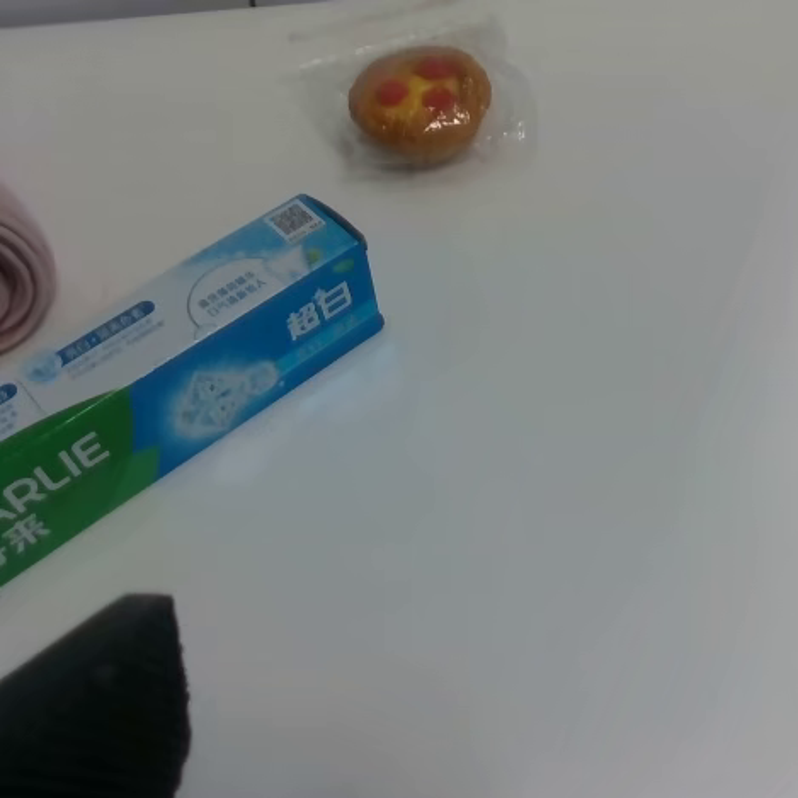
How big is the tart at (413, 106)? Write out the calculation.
Physical size ~ 7.1 cm
Edges: (349, 106), (489, 106)
Size in pixels = 489 - 349 = 140 px
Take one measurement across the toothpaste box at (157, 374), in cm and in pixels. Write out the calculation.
Physical size ~ 6.7 cm
Edges: (114, 310), (206, 447)
Size in pixels = sqrt((206 - 114)**2 + (447 - 310)**2) = 165 px
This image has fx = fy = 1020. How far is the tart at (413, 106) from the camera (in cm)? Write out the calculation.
Distance = focal length * physical size / size in pixels = 1020 * 7.1 / 140 = 51.7 cm
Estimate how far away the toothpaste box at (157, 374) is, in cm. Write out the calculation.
Distance = focal length * physical size / size in pixels = 1020 * 6.7 / 165 = 41.4 cm
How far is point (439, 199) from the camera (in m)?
0.531
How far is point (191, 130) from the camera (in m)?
0.565
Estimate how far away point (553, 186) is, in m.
0.535
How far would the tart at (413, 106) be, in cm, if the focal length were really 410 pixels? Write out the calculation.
Distance = focal length * physical size / size in pixels = 410 * 7.1 / 140 = 20.8 cm
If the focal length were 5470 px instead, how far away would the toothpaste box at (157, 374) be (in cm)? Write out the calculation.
Distance = focal length * physical size / size in pixels = 5470 * 6.7 / 165 = 222.1 cm
